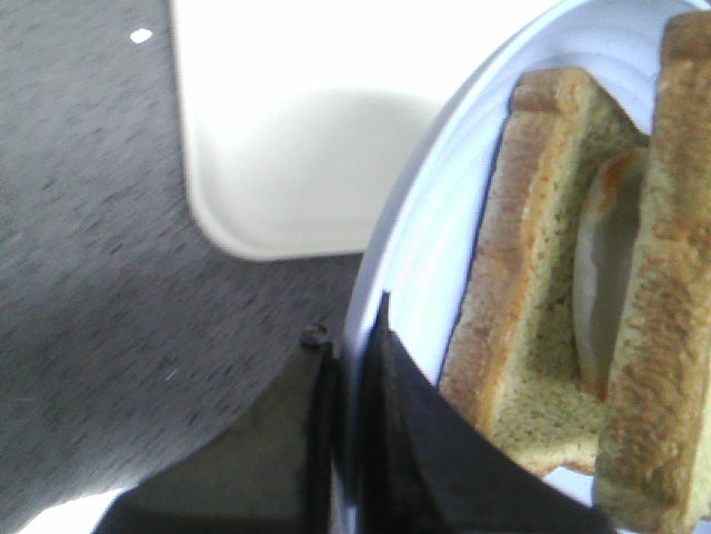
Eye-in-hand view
Question: Find the depth of pixel x=137, y=96.
Answer: 247 mm

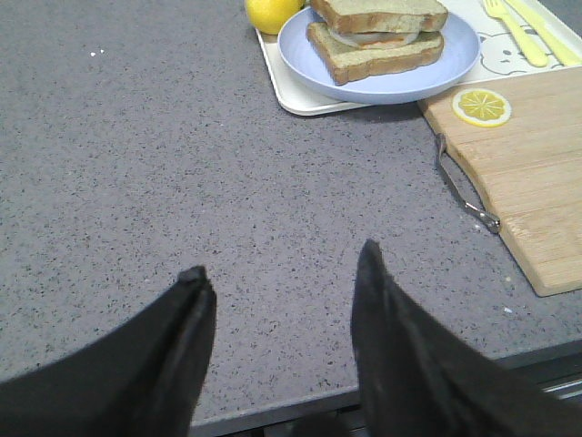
Question: Find the depth of pixel x=387, y=51.
Answer: 491 mm

